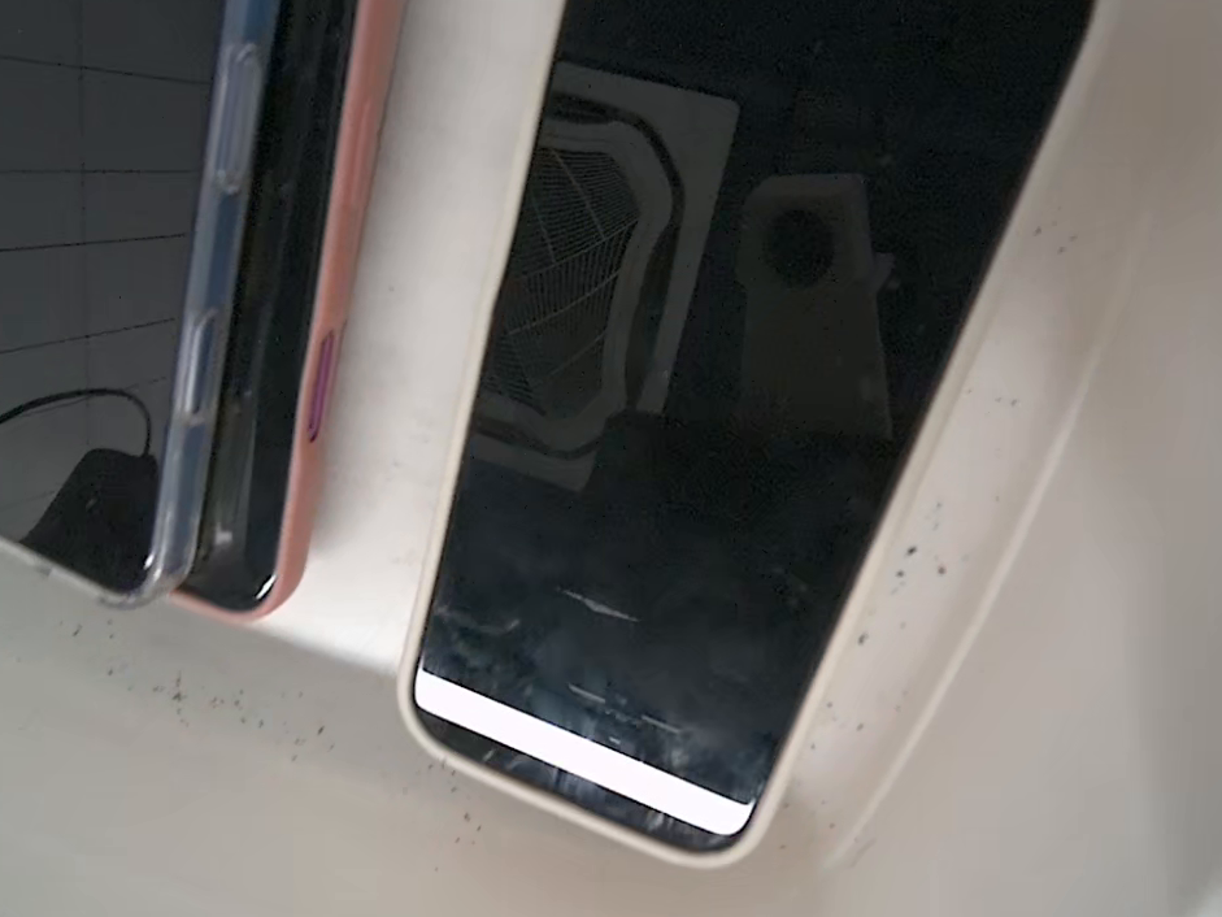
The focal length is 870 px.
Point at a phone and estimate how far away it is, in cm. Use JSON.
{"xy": [839, 13], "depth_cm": 11.7}
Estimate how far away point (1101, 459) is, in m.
0.146
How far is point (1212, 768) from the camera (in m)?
0.108
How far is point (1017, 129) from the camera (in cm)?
11.6
